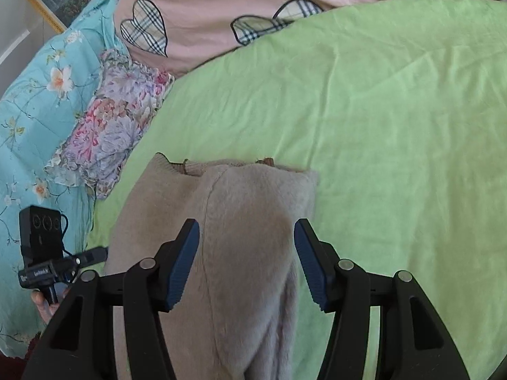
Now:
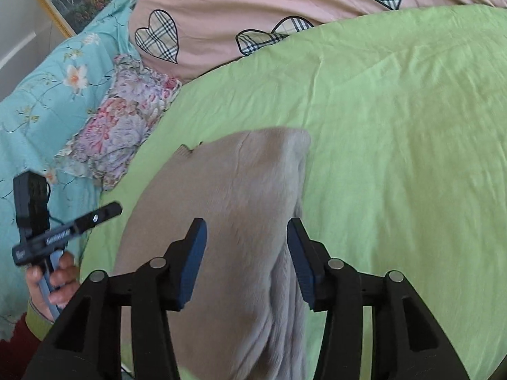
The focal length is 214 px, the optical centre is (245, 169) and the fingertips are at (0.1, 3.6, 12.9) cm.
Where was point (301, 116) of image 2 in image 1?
[311, 134]
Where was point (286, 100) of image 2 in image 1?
[292, 108]
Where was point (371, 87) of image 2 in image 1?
[402, 98]
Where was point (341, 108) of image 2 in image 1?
[364, 126]
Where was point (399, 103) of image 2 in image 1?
[437, 125]
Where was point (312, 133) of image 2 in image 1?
[325, 162]
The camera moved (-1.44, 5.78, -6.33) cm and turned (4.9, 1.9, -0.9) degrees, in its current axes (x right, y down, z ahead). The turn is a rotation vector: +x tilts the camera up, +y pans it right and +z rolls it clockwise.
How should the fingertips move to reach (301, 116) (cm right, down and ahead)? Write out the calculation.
Match in image 1: (311, 134)
Lens distortion: small
Without the rotation = (311, 134) rotated by (-4.9, -1.9, 0.9) degrees = (303, 154)
Shift in y = 154 - 116 = 38 px
Pixels from centre = 154 - 169 = -15 px
Depth = (focal length · move down - pixels from centre · move ahead) / shift = (214 · 5.78 - (-15) · (-6.33)) / 38 = (1236.92 - 94.95) / 38 = 1141.97 / 38 = 30.1 cm
Right of the camera ≈ 8.3 cm
Down from the camera ≈ -7.8 cm
Offset = (right, down, depth) - fingertips = (8.3, -7.8, 30.1) - (0.1, 3.6, 12.9) = (8.2, -11.4, 17.2) cm
If I closed now, would that point be between the fingertips? no
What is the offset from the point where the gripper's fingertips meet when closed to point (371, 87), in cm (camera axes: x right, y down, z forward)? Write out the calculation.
Match in image 1: (402, 98)
Lens distortion: too large to triangulate
Depth ≈ 25.1 cm
Right of the camera ≈ 18.0 cm
Down from the camera ≈ -11.7 cm
Offset = (right, down, depth) - fingertips = (18.0, -11.7, 25.1) - (0.1, 3.6, 12.9) = (17.9, -15.3, 12.2) cm
If I closed now, would that point be between the fingertips? no
